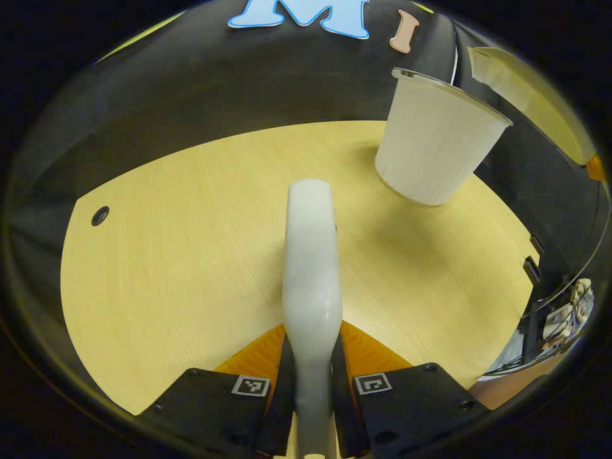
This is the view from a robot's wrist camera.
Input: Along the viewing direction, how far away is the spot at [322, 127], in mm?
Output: 513 mm
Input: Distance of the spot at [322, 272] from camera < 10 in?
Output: Yes
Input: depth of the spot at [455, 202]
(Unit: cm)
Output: 40.2 cm
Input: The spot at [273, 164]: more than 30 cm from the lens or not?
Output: Yes
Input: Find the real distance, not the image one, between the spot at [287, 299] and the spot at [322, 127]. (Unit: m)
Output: 0.551 m
